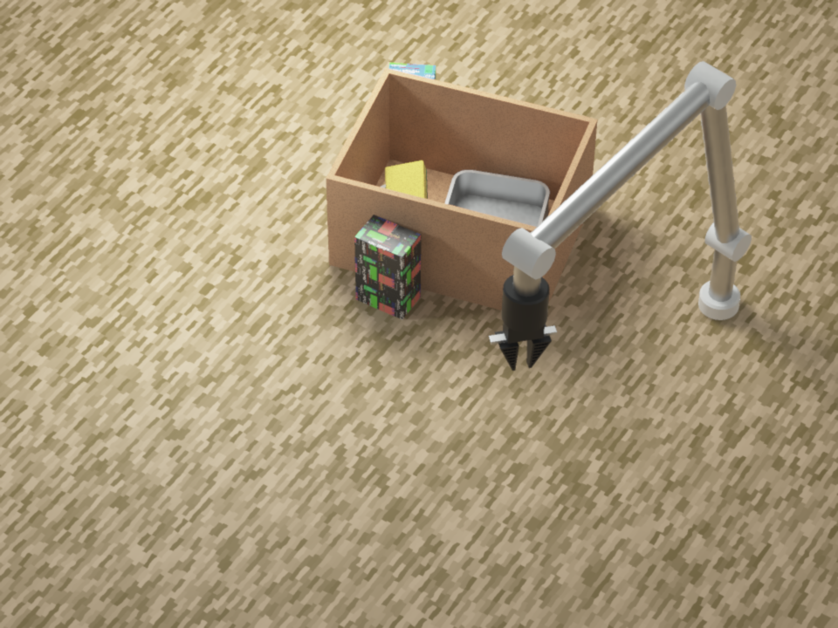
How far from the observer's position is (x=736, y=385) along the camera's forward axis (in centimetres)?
406.5

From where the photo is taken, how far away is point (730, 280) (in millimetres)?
4111

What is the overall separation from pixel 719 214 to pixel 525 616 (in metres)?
0.758

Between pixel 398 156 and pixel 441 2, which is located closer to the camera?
pixel 398 156

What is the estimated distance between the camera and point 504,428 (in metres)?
4.000

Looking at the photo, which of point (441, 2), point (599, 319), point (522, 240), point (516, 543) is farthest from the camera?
point (441, 2)

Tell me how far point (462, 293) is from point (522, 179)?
0.268m

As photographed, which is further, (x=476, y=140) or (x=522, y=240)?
(x=476, y=140)

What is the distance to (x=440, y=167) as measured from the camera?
14.426ft

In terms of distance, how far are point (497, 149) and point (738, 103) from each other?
0.530 metres

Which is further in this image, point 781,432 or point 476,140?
point 476,140

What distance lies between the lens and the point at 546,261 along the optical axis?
3.504m

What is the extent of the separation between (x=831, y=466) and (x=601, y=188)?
723mm

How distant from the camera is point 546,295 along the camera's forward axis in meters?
3.556

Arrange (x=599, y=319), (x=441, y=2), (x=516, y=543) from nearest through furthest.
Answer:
1. (x=516, y=543)
2. (x=599, y=319)
3. (x=441, y=2)

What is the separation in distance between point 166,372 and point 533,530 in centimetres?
70.8

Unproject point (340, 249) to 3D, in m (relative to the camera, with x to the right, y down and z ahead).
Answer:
(-0.141, -0.116, 4.209)

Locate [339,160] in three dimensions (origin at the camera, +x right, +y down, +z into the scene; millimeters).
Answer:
(-139, -268, 4117)

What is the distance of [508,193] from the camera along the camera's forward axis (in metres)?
4.338

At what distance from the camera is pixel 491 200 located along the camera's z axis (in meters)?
4.354

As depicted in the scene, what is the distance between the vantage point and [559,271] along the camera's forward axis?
4209 millimetres

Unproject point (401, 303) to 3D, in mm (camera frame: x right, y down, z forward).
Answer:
(-31, -19, 4132)

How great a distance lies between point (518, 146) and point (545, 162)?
0.057 meters
